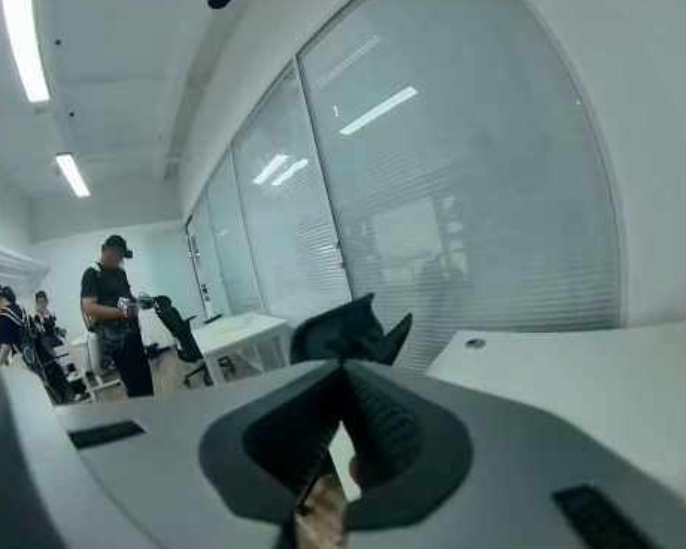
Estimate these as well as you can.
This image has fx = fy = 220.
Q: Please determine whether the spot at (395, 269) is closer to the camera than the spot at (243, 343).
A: yes
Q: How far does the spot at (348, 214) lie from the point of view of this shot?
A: I'd say 103.6 cm.
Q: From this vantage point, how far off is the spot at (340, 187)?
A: Around 102.7 cm.
